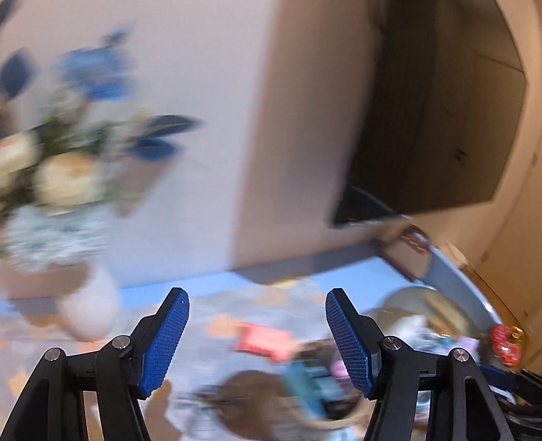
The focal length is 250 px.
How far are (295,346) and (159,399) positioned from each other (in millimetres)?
201

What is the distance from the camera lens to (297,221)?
44.7cm

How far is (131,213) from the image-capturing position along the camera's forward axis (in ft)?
0.970

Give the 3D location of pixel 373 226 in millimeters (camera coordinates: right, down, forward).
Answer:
(249, 15, 582)

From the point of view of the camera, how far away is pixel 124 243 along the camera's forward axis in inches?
12.38

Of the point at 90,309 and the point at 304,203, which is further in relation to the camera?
the point at 304,203

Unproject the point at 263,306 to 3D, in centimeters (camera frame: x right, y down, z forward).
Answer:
(-1.1, 13.6, 38.9)

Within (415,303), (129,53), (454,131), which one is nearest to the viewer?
(129,53)

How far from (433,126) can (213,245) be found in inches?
15.20

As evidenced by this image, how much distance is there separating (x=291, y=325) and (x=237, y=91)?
333mm

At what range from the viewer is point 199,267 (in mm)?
405

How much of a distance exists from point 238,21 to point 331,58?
0.138 m

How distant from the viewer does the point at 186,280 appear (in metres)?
0.404

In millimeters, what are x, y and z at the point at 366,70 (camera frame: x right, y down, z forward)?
(148, -227, 318)

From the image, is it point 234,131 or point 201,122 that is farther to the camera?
point 234,131

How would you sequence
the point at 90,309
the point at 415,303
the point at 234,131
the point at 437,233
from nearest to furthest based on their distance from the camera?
the point at 90,309, the point at 234,131, the point at 415,303, the point at 437,233

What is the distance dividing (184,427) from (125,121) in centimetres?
34.9

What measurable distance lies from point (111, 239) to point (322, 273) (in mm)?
378

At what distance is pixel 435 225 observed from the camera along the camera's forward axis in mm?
793

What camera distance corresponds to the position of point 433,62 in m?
0.236

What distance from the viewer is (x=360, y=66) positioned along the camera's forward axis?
0.311 meters

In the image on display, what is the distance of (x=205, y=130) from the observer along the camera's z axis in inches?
11.13
